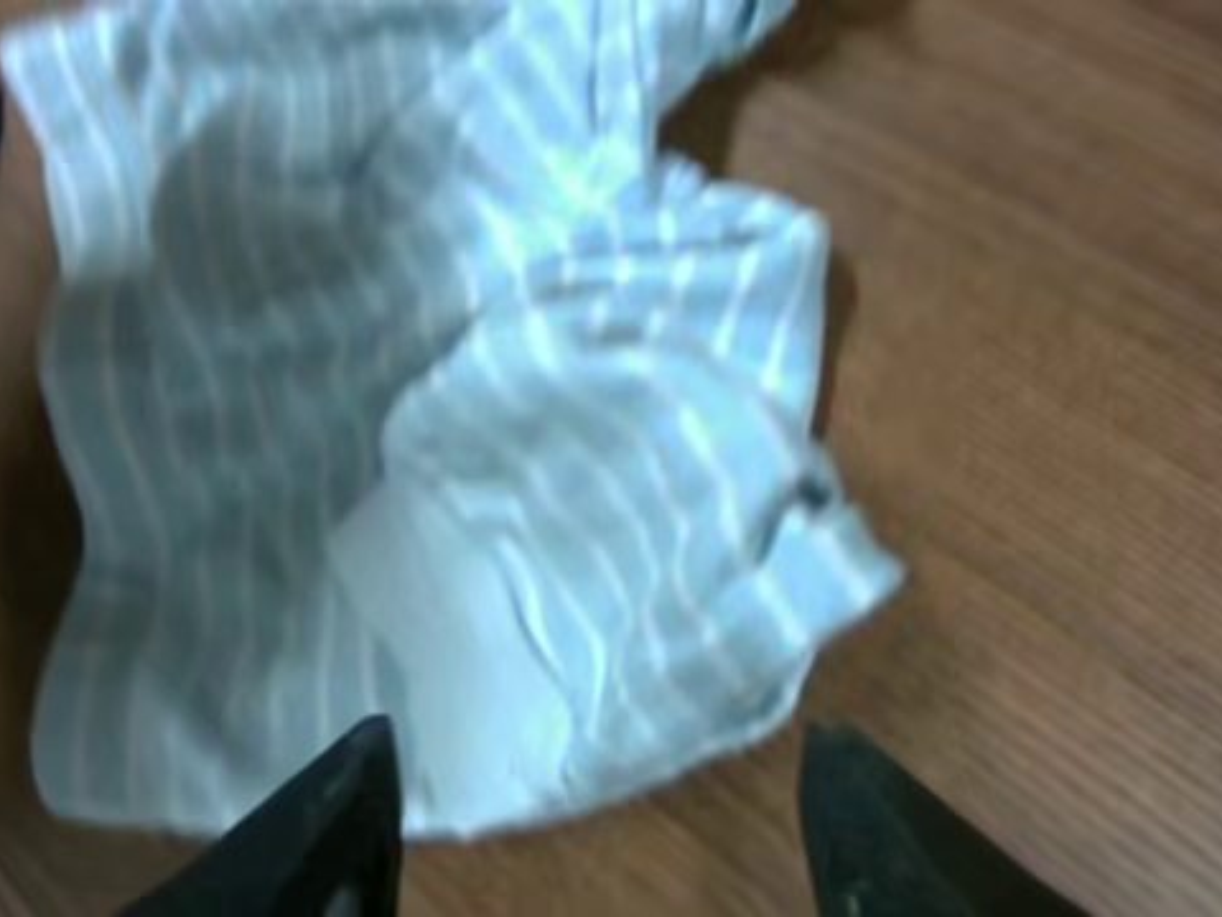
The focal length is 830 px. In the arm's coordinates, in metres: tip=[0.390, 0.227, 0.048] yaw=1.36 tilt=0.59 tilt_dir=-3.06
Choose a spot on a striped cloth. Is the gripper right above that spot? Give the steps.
Striped cloth: pixel (416, 291)
Going straight down, the gripper lands at: (670, 699)
Error right in the picture ≈ -0.056 m
Error up in the picture ≈ 0.079 m
Picture right, in the arm's axes = (cos(yaw), sin(yaw)) = (cos(1.36), sin(1.36)) = (0.209, 0.978)
Picture up, in the arm's axes = (-sin(yaw), cos(yaw)) = (-0.978, 0.209)
Move = error right × picture right + error up × picture up = -0.056 × (0.209, 0.978) + 0.079 × (-0.978, 0.209) = (-0.089, -0.038) m
Goal = tip + move = (0.390, 0.227) + (-0.089, -0.038) = (0.301, 0.189) m
Length of the move = √((-0.089)² + (-0.038)²) = 0.097 m
Lined up (within 0.02 m)? 0.097 ≥ 0.02, so no
